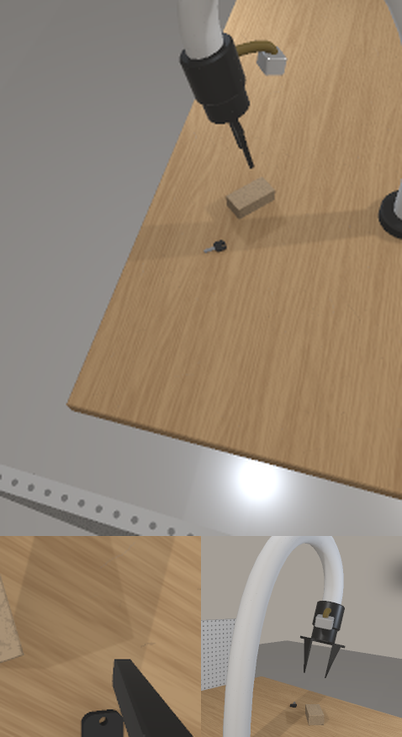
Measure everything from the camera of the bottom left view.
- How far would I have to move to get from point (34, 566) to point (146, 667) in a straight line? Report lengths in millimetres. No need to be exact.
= 69
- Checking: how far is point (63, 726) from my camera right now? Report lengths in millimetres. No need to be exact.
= 266
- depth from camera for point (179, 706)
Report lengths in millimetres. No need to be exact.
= 282
